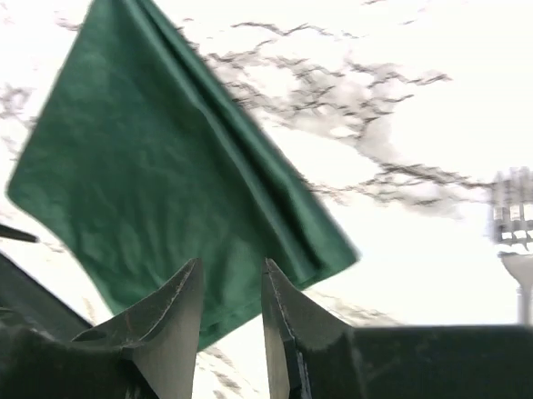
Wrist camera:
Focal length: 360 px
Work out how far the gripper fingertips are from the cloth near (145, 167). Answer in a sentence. The gap is 16.4cm.
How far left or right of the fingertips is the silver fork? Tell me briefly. Maybe 14.0cm right.
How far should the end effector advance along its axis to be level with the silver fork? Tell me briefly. 3.9cm ahead.
